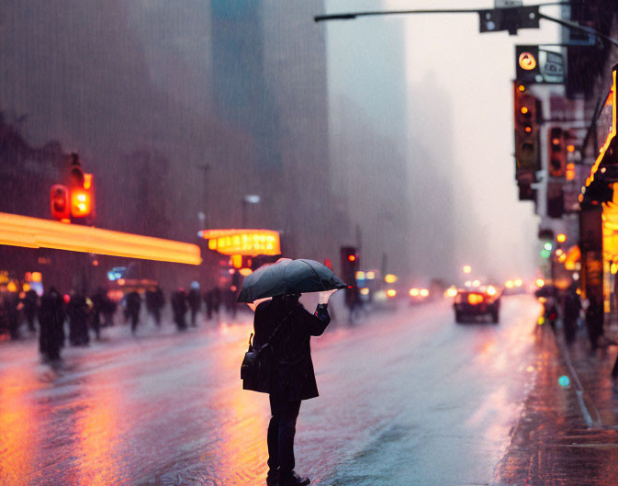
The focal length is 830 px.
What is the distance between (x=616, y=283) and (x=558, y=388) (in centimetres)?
2271

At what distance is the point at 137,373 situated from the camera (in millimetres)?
17749

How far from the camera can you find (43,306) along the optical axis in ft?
71.2

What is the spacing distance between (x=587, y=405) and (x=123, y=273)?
29.8 meters

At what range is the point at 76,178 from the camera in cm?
1925

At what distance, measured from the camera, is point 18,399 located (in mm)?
13514

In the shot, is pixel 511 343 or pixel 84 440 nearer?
pixel 84 440

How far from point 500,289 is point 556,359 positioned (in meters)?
25.5

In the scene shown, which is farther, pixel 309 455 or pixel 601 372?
pixel 601 372

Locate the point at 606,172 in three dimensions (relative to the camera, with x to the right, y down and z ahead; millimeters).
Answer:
(5224, -1239, 14836)

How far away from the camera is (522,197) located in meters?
30.1

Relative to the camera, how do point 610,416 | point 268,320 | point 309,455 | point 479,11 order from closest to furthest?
point 268,320 < point 309,455 < point 610,416 < point 479,11

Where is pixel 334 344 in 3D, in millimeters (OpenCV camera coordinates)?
(794, 3161, 25841)

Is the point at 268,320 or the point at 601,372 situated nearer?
the point at 268,320

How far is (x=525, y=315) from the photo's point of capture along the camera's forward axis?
50915mm

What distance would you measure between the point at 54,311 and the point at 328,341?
954 cm

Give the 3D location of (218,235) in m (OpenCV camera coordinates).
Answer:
(-6.90, -0.55, 63.16)

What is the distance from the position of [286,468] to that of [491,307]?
34092 millimetres

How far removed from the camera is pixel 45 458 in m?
8.36

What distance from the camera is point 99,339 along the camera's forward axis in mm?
31010

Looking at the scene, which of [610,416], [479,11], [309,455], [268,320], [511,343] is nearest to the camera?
[268,320]

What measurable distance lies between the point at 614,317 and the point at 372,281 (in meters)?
39.5

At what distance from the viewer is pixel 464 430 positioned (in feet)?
31.9
